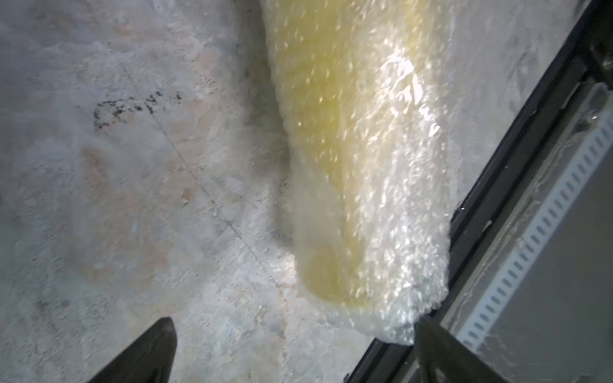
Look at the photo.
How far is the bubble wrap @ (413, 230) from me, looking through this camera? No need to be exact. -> Approx. 0.13 m.
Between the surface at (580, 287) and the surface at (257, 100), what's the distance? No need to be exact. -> Approx. 0.45 m.
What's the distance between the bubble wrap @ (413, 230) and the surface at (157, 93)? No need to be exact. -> Approx. 0.18 m.
